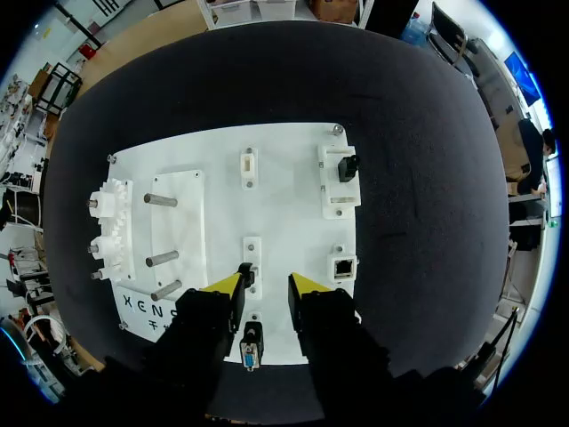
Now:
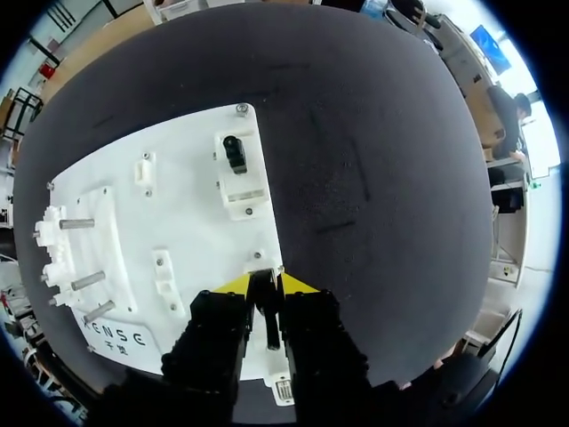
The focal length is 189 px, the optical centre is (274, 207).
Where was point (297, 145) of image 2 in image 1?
[372, 166]
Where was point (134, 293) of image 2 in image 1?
[208, 274]
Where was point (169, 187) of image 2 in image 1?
[270, 182]
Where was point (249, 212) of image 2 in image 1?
[339, 213]
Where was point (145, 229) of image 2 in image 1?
[238, 216]
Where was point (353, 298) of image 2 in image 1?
[395, 295]
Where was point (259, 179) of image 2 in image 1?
[354, 188]
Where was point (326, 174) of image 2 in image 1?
[391, 193]
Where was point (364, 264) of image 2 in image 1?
[407, 268]
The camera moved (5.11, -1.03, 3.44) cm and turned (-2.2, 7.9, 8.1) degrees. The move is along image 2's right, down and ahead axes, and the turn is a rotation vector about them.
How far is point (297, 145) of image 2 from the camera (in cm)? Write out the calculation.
Same point in image 1: (372, 166)
Lens distortion: too large to triangulate
Depth by eye ≈ 14.8 cm
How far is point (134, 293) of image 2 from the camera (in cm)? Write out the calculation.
Same point in image 1: (208, 274)
Lens distortion: too large to triangulate
Depth by eye ≈ 12.2 cm
